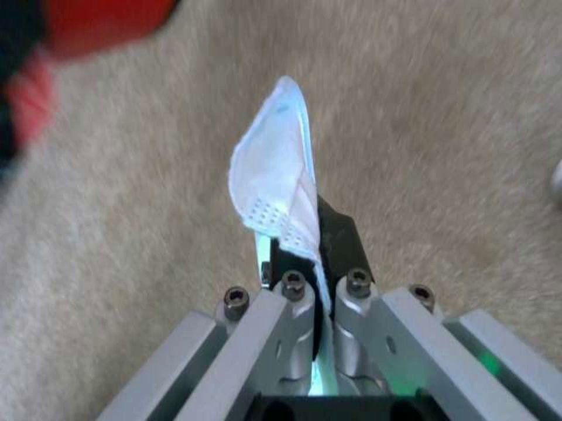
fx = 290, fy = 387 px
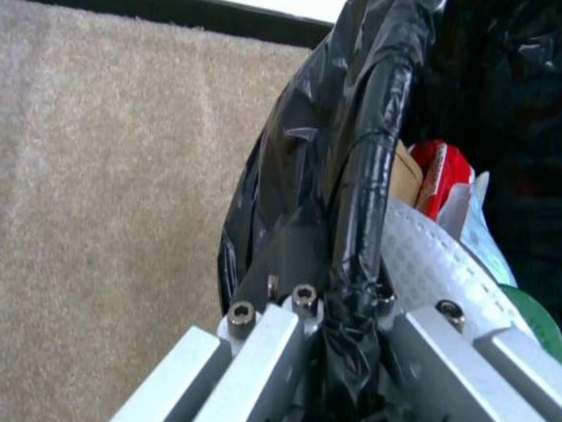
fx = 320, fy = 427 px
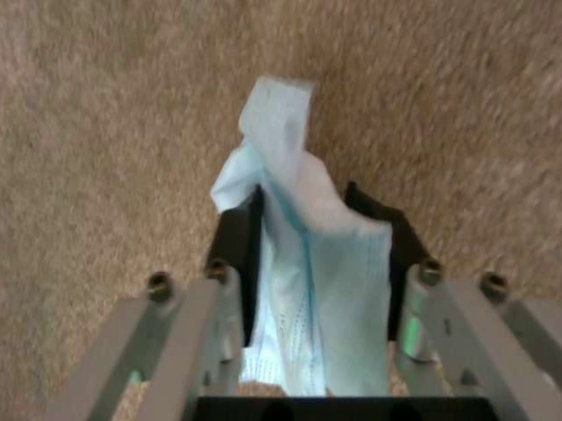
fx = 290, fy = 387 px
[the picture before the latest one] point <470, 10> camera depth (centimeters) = 18.0
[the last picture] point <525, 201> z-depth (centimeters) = 10.4
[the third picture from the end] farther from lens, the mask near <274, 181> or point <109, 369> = point <109, 369>
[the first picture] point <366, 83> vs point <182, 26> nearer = point <366, 83>
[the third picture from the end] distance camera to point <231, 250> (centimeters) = 33.0
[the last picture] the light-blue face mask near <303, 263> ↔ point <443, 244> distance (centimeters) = 5.7
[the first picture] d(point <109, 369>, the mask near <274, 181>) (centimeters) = 40.1
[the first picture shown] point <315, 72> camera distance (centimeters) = 30.3
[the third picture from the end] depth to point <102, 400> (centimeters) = 39.1
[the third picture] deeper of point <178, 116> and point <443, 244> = point <178, 116>
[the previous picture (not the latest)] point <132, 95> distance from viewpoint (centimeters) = 50.9
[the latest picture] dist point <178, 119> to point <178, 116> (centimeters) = 0.1
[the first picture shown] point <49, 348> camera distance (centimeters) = 43.4
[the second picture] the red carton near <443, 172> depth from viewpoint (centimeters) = 18.5
